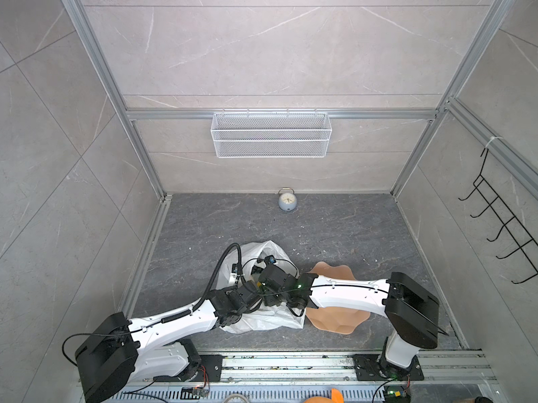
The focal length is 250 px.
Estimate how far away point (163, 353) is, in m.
0.571
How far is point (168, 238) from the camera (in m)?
1.066
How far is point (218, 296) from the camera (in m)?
0.604
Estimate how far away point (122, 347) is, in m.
0.415
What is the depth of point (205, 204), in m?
1.189
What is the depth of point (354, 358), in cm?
76.5
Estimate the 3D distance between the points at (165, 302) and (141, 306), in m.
0.083
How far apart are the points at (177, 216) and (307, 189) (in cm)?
65.1
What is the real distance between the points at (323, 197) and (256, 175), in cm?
34.9
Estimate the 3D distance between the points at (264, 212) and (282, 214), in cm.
8.4
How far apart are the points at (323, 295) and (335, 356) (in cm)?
35.9
